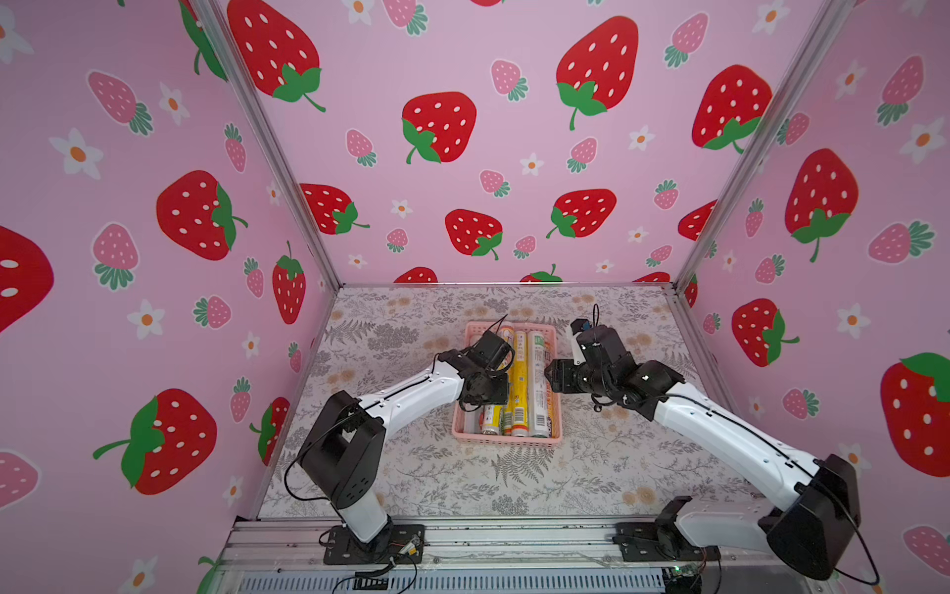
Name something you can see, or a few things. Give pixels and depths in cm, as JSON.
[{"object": "aluminium base rail frame", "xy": [579, 555], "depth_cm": 74.2}]
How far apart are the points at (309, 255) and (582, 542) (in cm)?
107.4
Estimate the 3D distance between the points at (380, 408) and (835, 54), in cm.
109.7
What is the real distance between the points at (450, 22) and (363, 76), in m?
0.222
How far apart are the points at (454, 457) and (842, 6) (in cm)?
120.8
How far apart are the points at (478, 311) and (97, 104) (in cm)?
88.6
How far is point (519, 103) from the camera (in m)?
0.841
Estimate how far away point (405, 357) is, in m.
1.062
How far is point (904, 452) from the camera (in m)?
0.589
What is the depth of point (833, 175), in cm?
71.1
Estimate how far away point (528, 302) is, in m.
1.197
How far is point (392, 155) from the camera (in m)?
0.939
